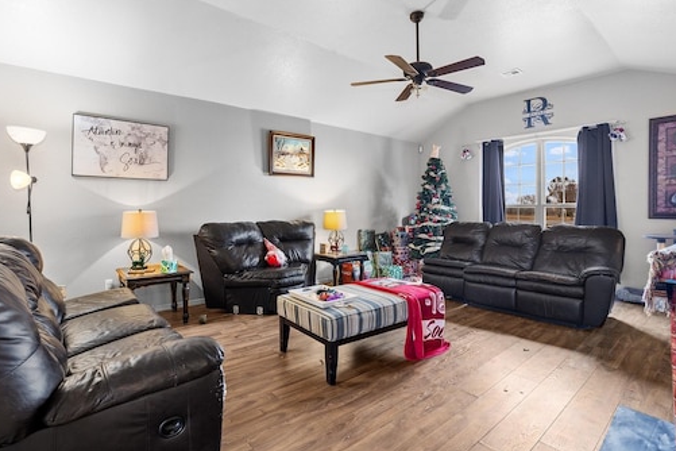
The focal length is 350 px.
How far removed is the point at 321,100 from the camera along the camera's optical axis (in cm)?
509

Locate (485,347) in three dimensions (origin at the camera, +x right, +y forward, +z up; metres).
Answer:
(1.27, 3.19, -1.05)

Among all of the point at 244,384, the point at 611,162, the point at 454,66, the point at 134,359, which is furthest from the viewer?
the point at 611,162

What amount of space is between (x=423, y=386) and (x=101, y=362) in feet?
6.41

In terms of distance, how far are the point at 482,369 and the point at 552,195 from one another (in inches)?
163

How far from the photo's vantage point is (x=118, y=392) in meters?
1.32

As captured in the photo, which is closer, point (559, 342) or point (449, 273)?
point (559, 342)

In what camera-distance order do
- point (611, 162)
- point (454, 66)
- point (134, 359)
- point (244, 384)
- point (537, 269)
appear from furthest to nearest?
point (611, 162) → point (537, 269) → point (454, 66) → point (244, 384) → point (134, 359)

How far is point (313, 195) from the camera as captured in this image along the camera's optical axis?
5739 mm

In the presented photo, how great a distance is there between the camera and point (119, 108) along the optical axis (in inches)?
152

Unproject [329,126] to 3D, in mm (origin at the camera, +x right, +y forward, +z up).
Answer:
(-145, 5838, 1681)

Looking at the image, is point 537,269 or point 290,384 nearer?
point 290,384

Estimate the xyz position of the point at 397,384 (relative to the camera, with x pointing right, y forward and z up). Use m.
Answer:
(0.41, 2.56, -1.10)

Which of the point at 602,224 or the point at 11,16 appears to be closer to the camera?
the point at 11,16

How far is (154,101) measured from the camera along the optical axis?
407 cm

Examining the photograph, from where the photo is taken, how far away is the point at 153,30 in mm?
3272

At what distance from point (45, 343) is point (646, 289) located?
6.96ft

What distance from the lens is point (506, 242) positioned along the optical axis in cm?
459

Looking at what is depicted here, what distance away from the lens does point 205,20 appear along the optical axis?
3296 millimetres

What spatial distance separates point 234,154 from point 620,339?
471cm

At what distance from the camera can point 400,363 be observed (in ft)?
9.47

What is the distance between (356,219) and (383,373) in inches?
152

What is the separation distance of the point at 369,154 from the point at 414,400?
478 cm
